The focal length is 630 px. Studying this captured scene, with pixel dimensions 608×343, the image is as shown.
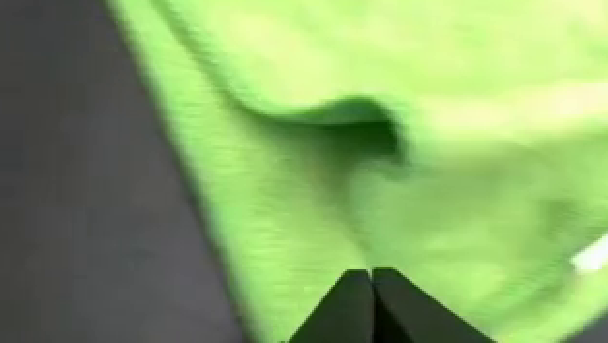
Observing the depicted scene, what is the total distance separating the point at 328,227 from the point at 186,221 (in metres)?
0.033

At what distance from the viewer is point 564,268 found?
0.555 ft

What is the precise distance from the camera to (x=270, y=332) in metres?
0.133

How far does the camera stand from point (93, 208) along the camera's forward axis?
0.133 meters

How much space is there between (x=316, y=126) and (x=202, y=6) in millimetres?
42

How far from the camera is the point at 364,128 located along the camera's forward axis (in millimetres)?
161

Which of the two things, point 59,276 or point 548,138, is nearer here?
point 59,276

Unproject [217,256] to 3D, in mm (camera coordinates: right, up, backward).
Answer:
(-19, -19, -138)

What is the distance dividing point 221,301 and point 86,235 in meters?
0.031

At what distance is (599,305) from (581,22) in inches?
3.89

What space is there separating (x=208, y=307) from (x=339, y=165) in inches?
1.88

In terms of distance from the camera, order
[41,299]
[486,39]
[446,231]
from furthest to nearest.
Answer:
[486,39] → [446,231] → [41,299]

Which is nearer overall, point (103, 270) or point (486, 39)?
point (103, 270)

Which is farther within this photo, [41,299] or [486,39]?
[486,39]

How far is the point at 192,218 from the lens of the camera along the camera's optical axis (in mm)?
140

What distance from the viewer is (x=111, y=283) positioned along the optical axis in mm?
128

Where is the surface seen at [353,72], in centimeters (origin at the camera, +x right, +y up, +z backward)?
(1.3, 2.6, -17.1)

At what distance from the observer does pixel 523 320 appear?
15.9cm

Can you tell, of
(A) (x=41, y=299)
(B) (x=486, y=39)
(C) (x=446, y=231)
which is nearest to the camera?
(A) (x=41, y=299)

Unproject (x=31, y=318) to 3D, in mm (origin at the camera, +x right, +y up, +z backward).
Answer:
(-52, -28, -120)

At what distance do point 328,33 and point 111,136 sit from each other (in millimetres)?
67

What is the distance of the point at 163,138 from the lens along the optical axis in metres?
0.145

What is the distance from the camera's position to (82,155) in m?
0.136
